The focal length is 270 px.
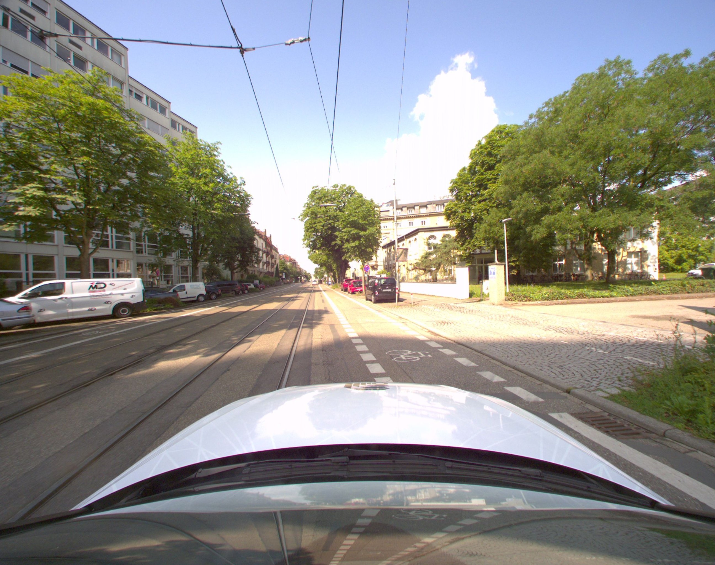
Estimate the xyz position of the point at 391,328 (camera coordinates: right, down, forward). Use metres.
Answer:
(0.91, 1.53, 8.59)

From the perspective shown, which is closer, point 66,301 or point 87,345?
point 87,345

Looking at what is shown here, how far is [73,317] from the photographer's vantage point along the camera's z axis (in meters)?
12.0

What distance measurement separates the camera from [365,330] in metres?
8.37

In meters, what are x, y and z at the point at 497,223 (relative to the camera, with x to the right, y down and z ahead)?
(11.13, -4.63, 22.00)

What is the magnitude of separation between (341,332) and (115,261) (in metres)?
29.9

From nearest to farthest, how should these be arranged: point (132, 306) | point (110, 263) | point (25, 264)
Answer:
1. point (132, 306)
2. point (25, 264)
3. point (110, 263)

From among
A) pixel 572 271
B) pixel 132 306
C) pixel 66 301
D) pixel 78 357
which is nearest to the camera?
pixel 78 357

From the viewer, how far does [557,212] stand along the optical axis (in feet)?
58.3

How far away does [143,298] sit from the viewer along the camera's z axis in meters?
13.8

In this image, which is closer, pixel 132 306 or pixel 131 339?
pixel 131 339

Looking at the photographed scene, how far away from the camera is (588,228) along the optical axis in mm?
15575

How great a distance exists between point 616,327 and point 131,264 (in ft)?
124

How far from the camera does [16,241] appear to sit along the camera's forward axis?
20.0 metres

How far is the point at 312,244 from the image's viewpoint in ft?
145

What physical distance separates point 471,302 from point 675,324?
10748 mm

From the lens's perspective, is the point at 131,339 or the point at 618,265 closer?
the point at 131,339

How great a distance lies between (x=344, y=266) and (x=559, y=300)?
3287cm

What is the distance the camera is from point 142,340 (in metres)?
7.32

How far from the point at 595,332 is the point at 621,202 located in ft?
41.9

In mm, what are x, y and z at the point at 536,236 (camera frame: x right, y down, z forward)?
(10911, -2785, 16773)

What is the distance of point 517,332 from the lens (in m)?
7.50

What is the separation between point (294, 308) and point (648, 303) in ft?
55.7
